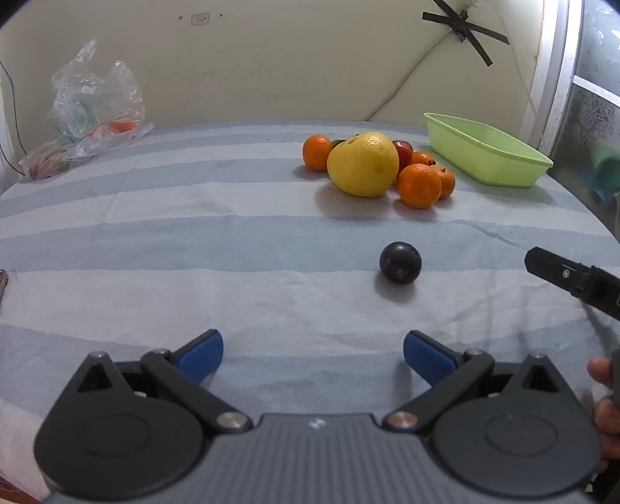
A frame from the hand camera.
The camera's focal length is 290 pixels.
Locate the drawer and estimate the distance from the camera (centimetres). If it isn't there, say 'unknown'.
unknown
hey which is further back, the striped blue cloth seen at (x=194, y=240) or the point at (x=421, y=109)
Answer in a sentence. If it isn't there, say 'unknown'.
Comparing the point at (x=421, y=109) and the striped blue cloth seen at (x=194, y=240), the more distant object is the point at (x=421, y=109).
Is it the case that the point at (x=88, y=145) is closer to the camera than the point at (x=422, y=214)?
no
